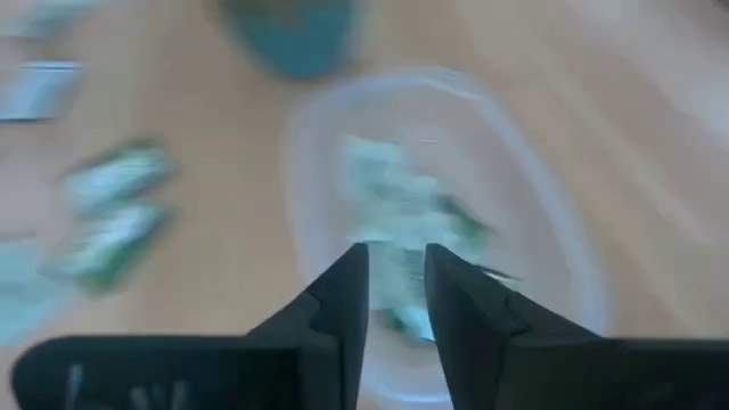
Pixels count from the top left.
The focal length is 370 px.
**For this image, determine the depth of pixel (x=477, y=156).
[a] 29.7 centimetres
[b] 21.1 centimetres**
[b] 21.1 centimetres

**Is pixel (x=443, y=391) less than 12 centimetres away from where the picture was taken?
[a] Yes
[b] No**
[b] No

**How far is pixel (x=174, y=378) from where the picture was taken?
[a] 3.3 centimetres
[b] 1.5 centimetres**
[a] 3.3 centimetres

